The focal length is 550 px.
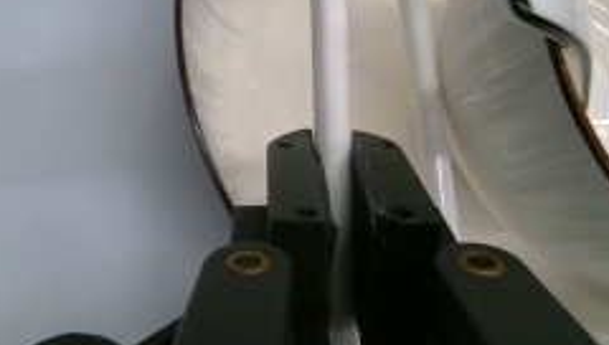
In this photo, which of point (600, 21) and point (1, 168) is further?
point (600, 21)

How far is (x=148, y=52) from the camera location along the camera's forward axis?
152 millimetres

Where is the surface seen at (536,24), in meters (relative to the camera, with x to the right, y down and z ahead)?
(0.036, -0.023, 0.088)

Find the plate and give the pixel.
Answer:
(244, 29)

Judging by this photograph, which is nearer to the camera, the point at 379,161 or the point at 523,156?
the point at 379,161

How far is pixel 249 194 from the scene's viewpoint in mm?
143

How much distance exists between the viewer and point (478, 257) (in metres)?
0.076

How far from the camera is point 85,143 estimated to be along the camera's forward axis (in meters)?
0.139

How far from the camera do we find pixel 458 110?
5.06 inches

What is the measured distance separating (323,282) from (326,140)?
0.094 ft

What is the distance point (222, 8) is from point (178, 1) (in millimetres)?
26

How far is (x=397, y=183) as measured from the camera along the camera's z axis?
0.088 metres

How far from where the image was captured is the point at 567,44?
0.342 ft

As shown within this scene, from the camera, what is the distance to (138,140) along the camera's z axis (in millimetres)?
145

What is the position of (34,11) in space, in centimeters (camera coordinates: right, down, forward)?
(-7.2, -4.3, 14.2)

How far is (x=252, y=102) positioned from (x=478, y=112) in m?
0.060

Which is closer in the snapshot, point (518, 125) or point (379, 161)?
point (379, 161)

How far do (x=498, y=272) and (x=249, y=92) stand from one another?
0.321 feet
